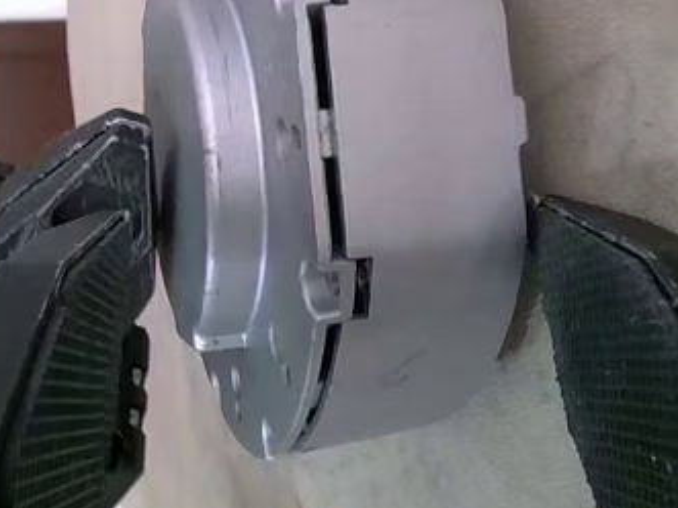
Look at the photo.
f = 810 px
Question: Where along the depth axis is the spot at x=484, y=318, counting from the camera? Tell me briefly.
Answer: Looks like 9.7 centimetres.

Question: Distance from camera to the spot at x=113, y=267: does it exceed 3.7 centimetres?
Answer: Yes.

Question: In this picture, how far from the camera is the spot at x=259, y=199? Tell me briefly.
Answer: 9.7 centimetres or so.

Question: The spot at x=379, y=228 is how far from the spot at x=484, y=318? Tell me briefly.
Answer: Around 1.9 centimetres, point to point.

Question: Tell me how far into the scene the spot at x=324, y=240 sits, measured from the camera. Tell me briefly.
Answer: Roughly 8.6 centimetres from the viewpoint.

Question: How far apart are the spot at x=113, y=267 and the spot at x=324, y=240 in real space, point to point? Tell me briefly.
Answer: About 2.2 centimetres, straight-line.

